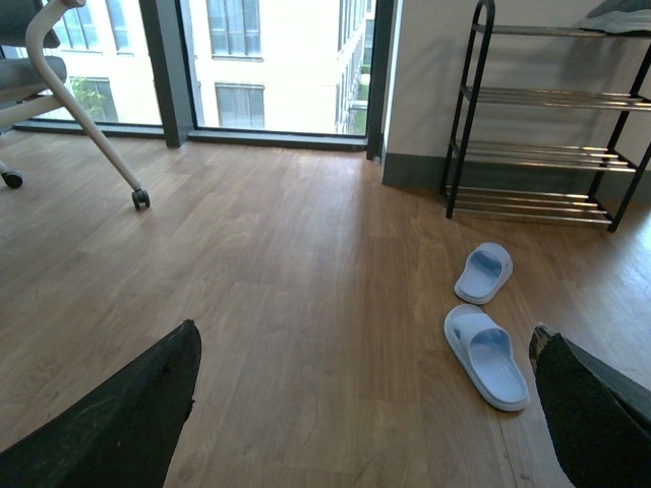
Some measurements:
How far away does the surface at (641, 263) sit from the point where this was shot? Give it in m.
approximately 0.97 m
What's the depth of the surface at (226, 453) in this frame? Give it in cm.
approximately 60 cm
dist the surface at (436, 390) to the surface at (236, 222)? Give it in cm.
approximately 76 cm
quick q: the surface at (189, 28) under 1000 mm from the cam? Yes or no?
no
